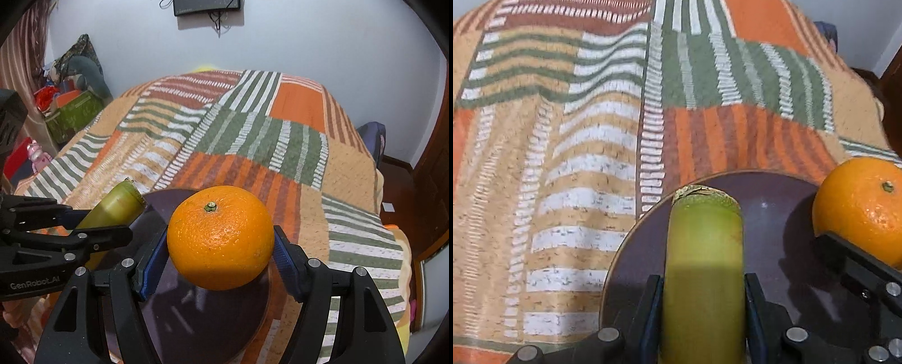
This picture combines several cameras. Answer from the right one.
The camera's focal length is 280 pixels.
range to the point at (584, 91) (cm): 23
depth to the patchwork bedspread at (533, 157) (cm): 19
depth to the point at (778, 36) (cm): 32
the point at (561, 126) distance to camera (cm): 21
